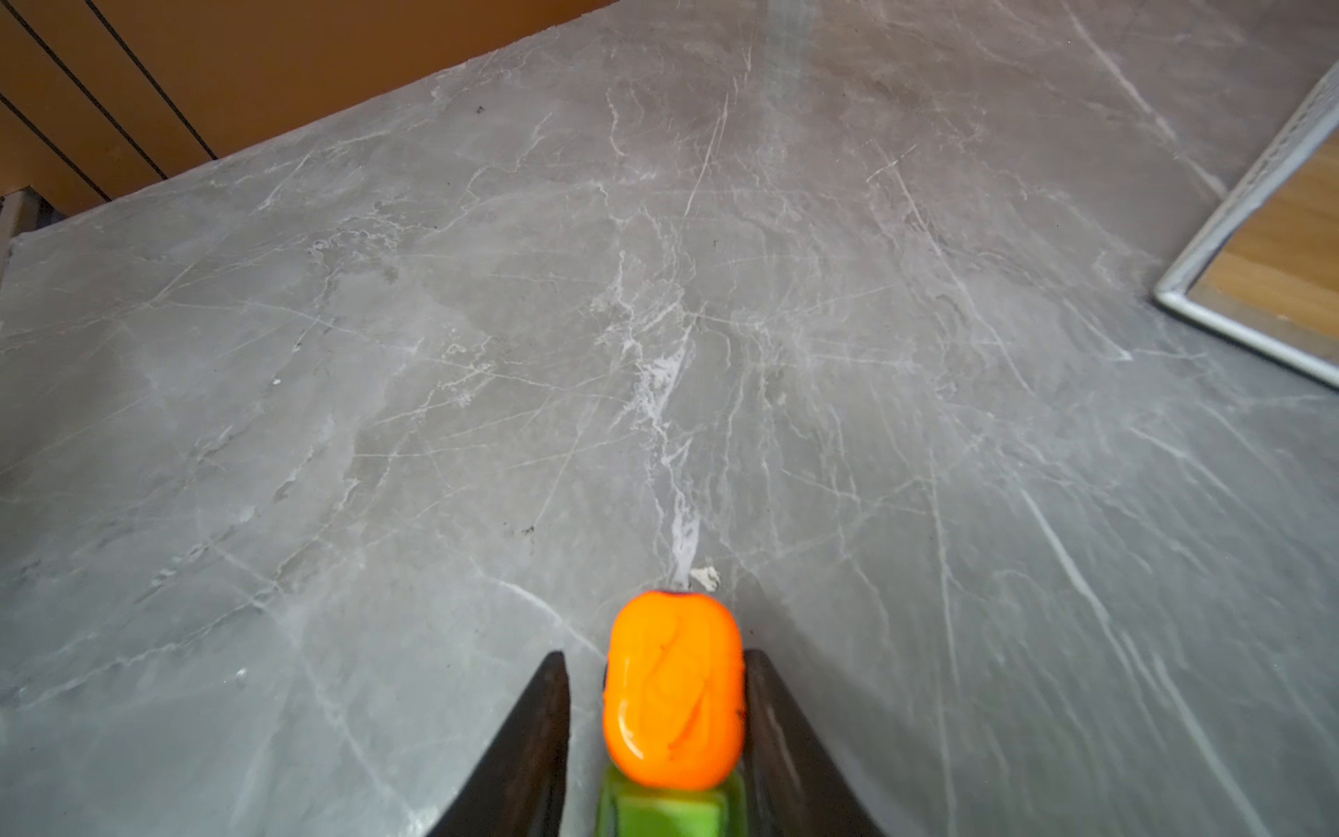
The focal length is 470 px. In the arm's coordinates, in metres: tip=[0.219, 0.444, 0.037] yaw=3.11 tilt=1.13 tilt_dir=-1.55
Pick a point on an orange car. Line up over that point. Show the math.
Orange car: at (674, 696)
Spot straight below the gripper: (648, 672)
Error right in the picture ≈ 0.006 m
Error up in the picture ≈ -0.006 m
Picture right, in the arm's axes = (cos(yaw), sin(yaw)) = (cos(3.11), sin(3.11)) = (-1.000, 0.032)
Picture up, in the arm's axes = (-sin(yaw), cos(yaw)) = (-0.032, -1.000)
Move = error right × picture right + error up × picture up = 0.006 × (-1.000, 0.032) + (-0.006) × (-0.032, -1.000) = (-0.006, 0.006) m
Target = tip + move = (0.219, 0.444) + (-0.006, 0.006) = (0.213, 0.450) m
Length of the move = √((-0.006)² + 0.006²) = 0.008 m
Lined up before the move (within 0.02 m)? 0.008 < 0.02, so yes
